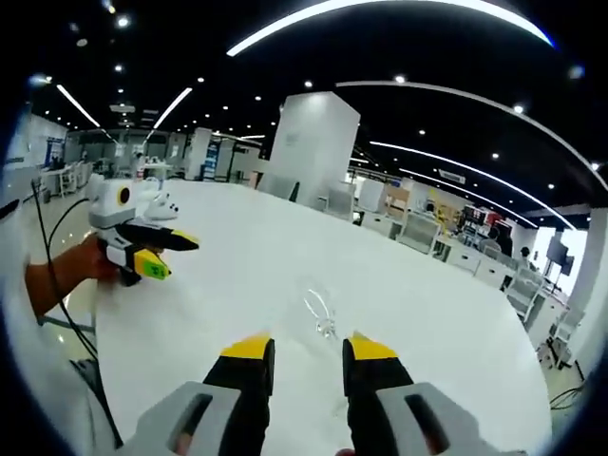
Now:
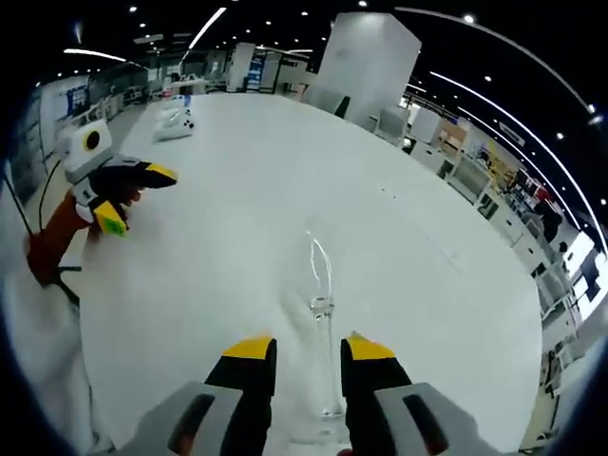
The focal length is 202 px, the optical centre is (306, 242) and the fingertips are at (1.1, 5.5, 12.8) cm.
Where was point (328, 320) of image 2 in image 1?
[334, 336]
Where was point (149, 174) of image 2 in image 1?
[174, 237]
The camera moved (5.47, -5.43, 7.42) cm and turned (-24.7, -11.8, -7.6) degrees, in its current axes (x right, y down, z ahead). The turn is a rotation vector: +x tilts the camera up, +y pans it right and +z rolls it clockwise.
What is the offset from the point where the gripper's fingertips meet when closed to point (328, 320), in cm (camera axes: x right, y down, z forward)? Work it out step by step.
Same point in image 1: (334, 336)
Lens distortion: too large to triangulate
Estimated depth ≈ 18.8 cm
Right of the camera ≈ 2.2 cm
Down from the camera ≈ 7.7 cm
Offset = (right, down, depth) - fingertips = (2.2, 7.7, 18.8) - (1.1, 5.5, 12.8) = (1.1, 2.2, 6.0) cm
Is that point where the fingertips would close? no
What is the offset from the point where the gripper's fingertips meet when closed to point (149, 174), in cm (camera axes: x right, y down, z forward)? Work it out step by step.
Same point in image 1: (174, 237)
Lens distortion: too large to triangulate
Estimated depth ≈ 17.4 cm
Right of the camera ≈ -18.5 cm
Down from the camera ≈ -8.0 cm
Offset = (right, down, depth) - fingertips = (-18.5, -8.0, 17.4) - (1.1, 5.5, 12.8) = (-19.6, -13.5, 4.6) cm
Is that point where the fingertips would close? no
